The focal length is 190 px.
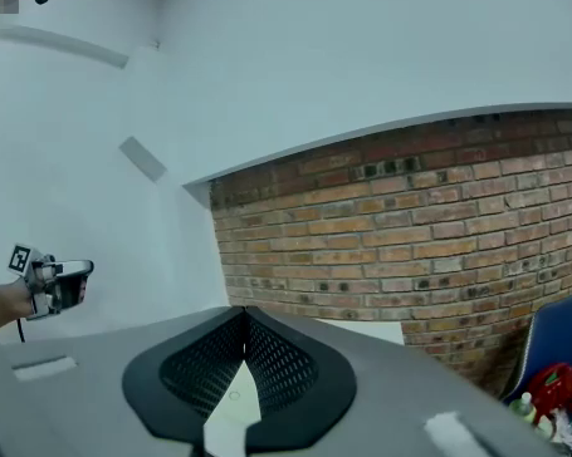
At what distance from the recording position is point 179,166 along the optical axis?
74.3cm

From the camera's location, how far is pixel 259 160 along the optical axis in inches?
24.81

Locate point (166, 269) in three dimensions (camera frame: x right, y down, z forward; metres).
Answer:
(-0.565, 0.207, 0.789)

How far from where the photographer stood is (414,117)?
430 mm

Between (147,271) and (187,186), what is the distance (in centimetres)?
44.3

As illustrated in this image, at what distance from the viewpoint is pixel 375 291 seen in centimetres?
68.7

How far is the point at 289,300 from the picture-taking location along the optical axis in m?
0.824

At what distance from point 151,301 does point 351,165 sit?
1.010 meters

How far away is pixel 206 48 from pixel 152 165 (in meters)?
0.589

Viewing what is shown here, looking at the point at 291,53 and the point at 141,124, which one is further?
the point at 141,124

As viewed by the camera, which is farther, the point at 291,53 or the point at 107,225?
the point at 107,225

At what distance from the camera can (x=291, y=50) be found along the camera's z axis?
19.11 inches

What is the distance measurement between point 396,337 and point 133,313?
1.028 m

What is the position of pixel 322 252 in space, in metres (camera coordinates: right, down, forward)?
(0.141, 0.094, 0.739)

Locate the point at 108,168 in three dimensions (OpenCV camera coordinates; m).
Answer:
(-0.729, -0.247, 0.555)

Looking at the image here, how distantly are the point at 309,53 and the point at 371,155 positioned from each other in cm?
39.0

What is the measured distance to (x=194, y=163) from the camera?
2.321 feet

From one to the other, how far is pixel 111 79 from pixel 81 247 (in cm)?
80.9

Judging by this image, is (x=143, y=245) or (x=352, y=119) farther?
(x=143, y=245)

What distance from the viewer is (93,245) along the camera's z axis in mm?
500

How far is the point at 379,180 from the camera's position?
624 mm
